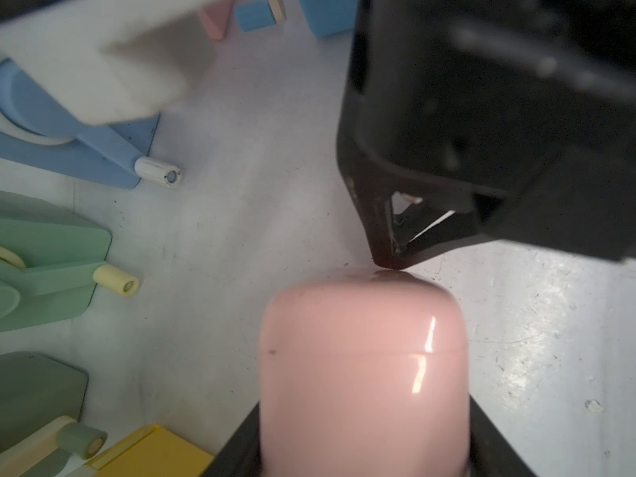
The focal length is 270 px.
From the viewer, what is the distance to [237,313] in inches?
6.10

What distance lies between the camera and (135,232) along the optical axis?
0.176m

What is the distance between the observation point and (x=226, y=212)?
16.0 centimetres

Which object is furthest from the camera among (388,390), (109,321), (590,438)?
(109,321)

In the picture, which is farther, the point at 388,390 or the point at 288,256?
the point at 288,256

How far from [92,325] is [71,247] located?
5.0cm

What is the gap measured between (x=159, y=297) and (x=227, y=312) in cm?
4.3

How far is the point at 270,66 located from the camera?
158mm

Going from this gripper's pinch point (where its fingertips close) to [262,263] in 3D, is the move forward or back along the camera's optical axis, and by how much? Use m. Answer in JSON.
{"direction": "forward", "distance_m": 0.059}

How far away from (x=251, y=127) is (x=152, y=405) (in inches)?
6.21

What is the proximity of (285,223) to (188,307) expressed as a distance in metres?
0.072

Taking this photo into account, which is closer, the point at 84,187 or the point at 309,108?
the point at 309,108

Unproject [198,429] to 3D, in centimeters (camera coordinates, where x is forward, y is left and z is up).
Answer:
(15.8, 6.4, -9.8)

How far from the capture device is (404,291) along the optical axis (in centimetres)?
6.3

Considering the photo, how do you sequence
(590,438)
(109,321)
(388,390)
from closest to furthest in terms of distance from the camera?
1. (388,390)
2. (590,438)
3. (109,321)

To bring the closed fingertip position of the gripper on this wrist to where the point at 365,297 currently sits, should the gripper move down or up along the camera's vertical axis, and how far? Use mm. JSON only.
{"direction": "up", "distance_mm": 38}

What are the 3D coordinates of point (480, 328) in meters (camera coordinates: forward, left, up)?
(0.120, -0.079, -0.041)

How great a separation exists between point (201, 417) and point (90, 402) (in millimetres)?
71

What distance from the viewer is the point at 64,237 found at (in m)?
0.156

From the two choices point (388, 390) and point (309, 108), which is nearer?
point (388, 390)

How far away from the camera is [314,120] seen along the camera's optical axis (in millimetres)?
149

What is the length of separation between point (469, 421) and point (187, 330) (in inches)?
5.82

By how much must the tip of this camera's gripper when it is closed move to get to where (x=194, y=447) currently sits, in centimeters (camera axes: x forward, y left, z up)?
(5.9, 7.8, -5.3)

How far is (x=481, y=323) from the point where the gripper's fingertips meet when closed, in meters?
0.071

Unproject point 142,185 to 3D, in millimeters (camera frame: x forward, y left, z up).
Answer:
(177, 102, 29)

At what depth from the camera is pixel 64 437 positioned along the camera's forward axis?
14.9 centimetres

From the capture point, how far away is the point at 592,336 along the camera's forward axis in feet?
0.350
